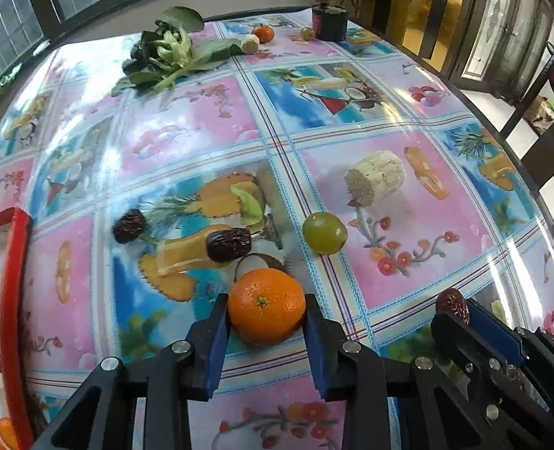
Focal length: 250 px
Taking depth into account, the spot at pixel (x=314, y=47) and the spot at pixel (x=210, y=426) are 426 mm apart.
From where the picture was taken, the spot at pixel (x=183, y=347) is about 74 mm away.
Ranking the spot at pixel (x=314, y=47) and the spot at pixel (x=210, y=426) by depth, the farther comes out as the spot at pixel (x=314, y=47).
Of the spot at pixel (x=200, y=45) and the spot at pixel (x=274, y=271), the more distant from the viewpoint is the spot at pixel (x=200, y=45).
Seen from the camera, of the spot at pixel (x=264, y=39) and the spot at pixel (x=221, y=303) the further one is the spot at pixel (x=264, y=39).
